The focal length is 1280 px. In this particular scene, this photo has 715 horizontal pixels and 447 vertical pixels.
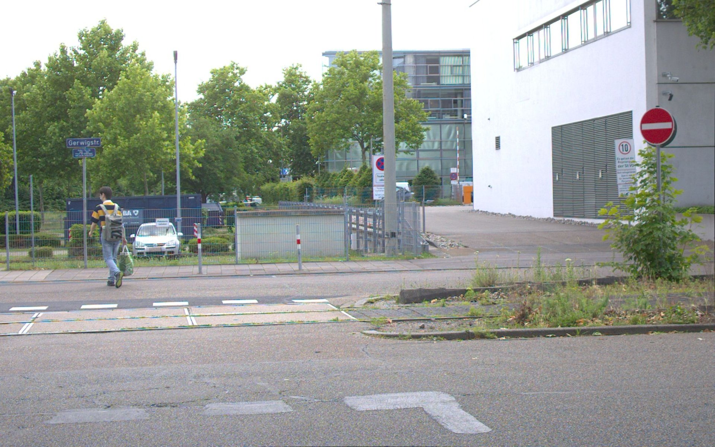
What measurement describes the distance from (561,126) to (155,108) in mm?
27407

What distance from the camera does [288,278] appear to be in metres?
24.4

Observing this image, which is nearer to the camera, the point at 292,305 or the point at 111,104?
the point at 292,305

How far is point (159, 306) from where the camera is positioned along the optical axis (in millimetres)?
18040

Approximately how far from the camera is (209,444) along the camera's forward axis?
7763mm

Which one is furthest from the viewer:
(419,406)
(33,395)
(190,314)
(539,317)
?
(190,314)

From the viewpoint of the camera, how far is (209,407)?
9108 mm

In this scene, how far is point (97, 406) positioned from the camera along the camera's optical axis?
926 centimetres

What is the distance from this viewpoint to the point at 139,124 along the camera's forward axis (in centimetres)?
6947

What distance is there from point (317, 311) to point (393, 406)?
8.14 m

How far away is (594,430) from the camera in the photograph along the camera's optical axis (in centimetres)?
806

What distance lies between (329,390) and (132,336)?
527 centimetres

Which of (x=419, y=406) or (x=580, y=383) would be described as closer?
(x=419, y=406)

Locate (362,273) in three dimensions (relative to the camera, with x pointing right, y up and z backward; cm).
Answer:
(14, -109, -2548)

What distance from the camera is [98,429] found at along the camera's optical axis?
8367mm

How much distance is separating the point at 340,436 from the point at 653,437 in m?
1.92

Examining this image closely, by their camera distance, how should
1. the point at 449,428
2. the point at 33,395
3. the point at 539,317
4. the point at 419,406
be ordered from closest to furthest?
the point at 449,428
the point at 419,406
the point at 33,395
the point at 539,317

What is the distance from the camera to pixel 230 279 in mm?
24233

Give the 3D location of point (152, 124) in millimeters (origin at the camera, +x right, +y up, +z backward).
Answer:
(-10801, 5028, -68163)

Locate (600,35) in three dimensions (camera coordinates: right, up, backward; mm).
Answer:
(8246, 6130, -42899)

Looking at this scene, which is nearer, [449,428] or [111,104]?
[449,428]

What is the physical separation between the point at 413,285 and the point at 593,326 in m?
8.37

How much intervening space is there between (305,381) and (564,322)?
4665 millimetres
